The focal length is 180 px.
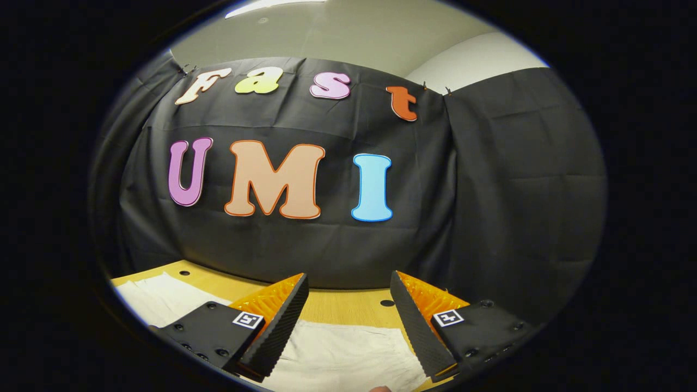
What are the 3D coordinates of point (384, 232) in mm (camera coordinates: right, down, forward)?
(141, 147, 676)

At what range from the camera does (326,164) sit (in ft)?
2.102

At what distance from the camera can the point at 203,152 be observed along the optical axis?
507 millimetres

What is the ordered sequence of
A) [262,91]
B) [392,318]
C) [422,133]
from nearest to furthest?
1. [392,318]
2. [262,91]
3. [422,133]

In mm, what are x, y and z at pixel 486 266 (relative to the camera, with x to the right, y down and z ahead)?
(661, 363, 593)

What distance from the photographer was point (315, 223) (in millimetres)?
629

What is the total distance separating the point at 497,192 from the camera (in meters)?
0.614

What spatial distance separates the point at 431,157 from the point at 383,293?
0.756 metres

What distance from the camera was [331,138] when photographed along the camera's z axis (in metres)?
0.643

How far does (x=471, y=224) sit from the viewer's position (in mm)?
730

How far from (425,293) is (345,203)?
555mm

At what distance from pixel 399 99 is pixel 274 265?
108.7 cm

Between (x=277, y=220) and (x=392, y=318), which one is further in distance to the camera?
(x=277, y=220)

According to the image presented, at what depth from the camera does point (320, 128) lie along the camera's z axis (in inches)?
25.00

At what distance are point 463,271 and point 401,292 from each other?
0.872 metres

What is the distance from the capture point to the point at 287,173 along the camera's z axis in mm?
604

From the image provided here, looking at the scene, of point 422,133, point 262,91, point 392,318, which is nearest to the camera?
point 392,318

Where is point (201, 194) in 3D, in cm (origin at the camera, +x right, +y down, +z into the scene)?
(-60.5, -2.8, 52.4)

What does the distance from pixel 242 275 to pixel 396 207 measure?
753mm

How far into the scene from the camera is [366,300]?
569mm

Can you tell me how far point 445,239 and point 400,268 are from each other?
1.005 feet

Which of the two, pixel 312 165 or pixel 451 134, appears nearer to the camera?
pixel 312 165

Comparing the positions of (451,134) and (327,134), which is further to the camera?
(451,134)
